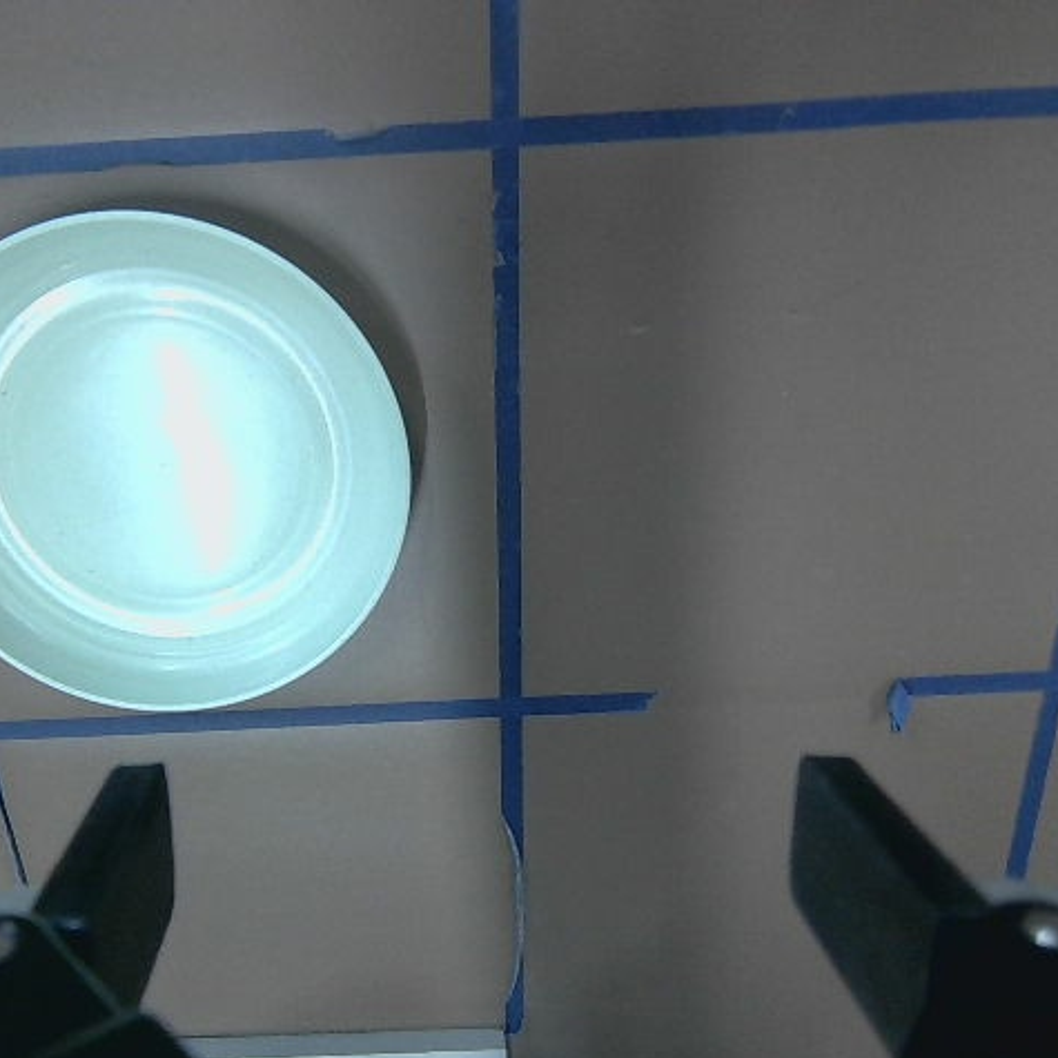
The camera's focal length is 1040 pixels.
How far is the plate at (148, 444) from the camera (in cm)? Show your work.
Real size: about 19.6 cm
Edges: (147, 212), (147, 709)
Size in pixels = 709 - 212 = 497 px
Distance = focal length * real size / size in pixels = 1040 * 19.6 / 497 = 41.0 cm
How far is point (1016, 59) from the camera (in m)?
0.361
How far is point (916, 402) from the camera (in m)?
0.407
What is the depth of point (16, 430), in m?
0.404
